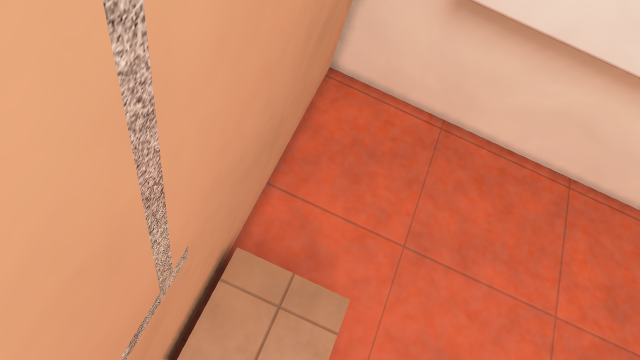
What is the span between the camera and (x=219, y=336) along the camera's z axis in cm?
119.9

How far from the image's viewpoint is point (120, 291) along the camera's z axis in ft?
1.925

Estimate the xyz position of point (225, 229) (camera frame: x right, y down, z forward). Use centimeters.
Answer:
(-23.1, 12.1, 118.4)

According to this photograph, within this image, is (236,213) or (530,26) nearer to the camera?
(236,213)

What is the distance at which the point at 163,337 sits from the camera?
3.352ft

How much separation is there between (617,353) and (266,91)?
146.1 cm

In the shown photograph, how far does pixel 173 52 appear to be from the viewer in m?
0.424

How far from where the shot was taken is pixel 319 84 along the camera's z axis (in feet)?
6.047

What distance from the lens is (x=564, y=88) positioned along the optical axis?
1.611 m

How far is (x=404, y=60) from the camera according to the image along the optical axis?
176.3cm

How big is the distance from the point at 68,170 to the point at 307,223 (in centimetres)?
123.6

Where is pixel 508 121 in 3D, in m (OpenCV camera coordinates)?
(0.704, -0.218, 1.808)

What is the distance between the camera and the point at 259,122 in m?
0.980

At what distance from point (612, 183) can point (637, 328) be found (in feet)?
1.763

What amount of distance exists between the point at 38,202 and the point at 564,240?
1805 mm

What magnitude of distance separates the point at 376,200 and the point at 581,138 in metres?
0.785

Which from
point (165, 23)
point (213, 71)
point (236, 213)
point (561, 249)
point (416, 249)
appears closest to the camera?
point (165, 23)

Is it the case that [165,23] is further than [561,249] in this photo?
No

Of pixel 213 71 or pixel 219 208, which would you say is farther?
pixel 219 208

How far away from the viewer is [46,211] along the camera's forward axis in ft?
1.109

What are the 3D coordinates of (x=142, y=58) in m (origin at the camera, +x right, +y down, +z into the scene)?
(-0.137, -0.094, 0.374)

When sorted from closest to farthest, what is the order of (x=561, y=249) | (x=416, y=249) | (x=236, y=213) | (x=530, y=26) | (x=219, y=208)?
1. (x=219, y=208)
2. (x=236, y=213)
3. (x=530, y=26)
4. (x=416, y=249)
5. (x=561, y=249)

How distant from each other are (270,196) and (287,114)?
1.128 feet
